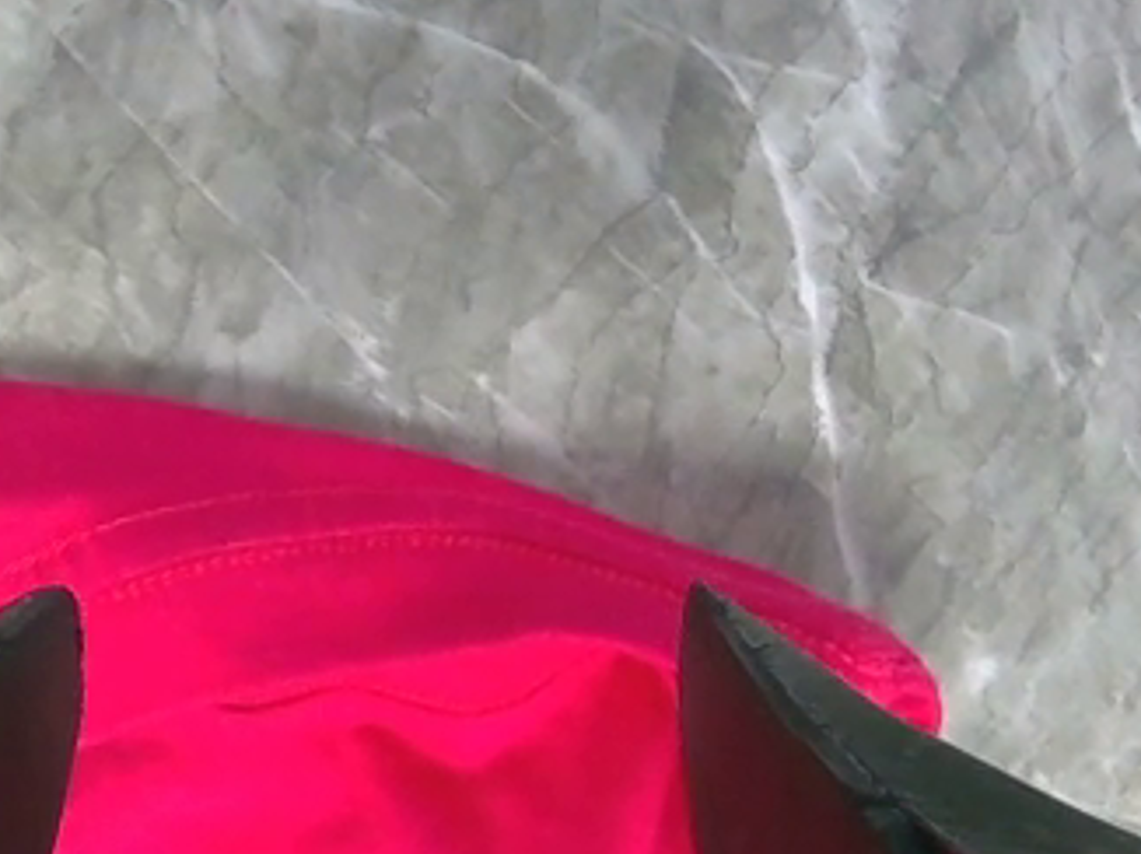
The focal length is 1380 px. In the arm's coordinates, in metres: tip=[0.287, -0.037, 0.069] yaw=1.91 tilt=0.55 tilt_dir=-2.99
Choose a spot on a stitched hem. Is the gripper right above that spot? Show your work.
Stitched hem: at (432, 554)
Where the gripper would land: (347, 465)
Offset right in the picture ≈ 0.012 m
Offset up in the picture ≈ -0.012 m
Picture right, in the arm's axes = (cos(yaw), sin(yaw)) = (cos(1.91), sin(1.91)) = (-0.333, 0.943)
Picture up, in the arm's axes = (-sin(yaw), cos(yaw)) = (-0.943, -0.333)
Move = offset right × picture right + offset up × picture up = 0.012 × (-0.333, 0.943) + (-0.012) × (-0.943, -0.333) = (0.007, 0.015) m
Goal = tip + move = (0.287, -0.037) + (0.007, 0.015) = (0.294, -0.022) m
Length of the move = √(0.007² + 0.015²) = 0.017 m
Lined up (within 0.02 m)? 0.017 < 0.02, so yes
